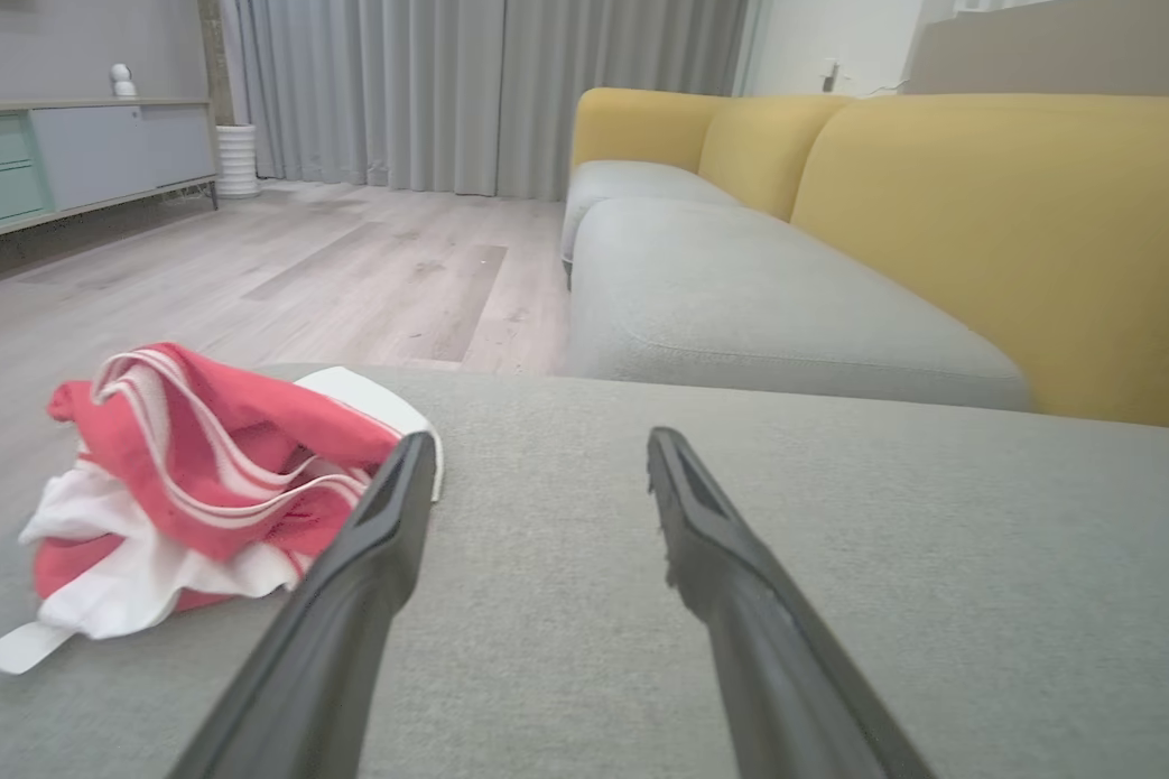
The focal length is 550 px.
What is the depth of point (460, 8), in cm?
324.3
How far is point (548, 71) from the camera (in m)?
3.391
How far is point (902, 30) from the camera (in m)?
1.620
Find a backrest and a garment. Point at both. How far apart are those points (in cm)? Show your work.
Backrest: pixel (1048, 209), depth ≈ 72.8 cm
Garment: pixel (196, 508), depth ≈ 22.1 cm
Difference in the image plane ≈ 90.4 cm
Depth difference = 72.8 - 22.1 = 50.7 cm
Distance = sqrt(difference in the image plane^2 + depth difference^2) = sqrt(90.4^2 + 50.7^2) = 103.6 cm
